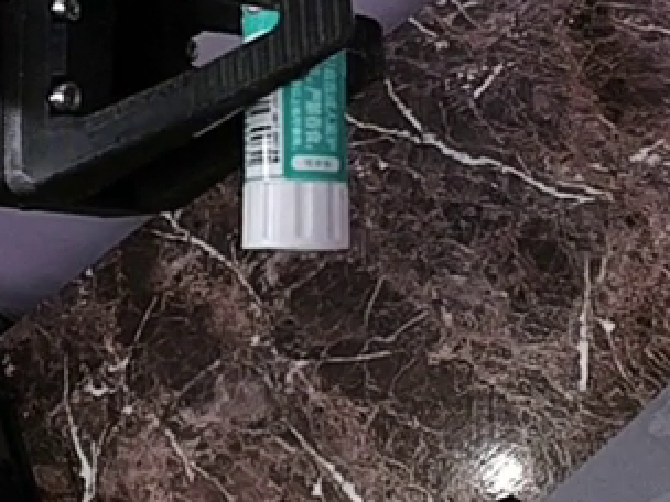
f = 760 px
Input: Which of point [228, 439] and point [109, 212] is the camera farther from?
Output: Point [228, 439]
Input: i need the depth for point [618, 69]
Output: 524 millimetres
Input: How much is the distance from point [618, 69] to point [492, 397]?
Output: 267 millimetres
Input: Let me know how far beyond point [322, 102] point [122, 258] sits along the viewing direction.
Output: 459 millimetres
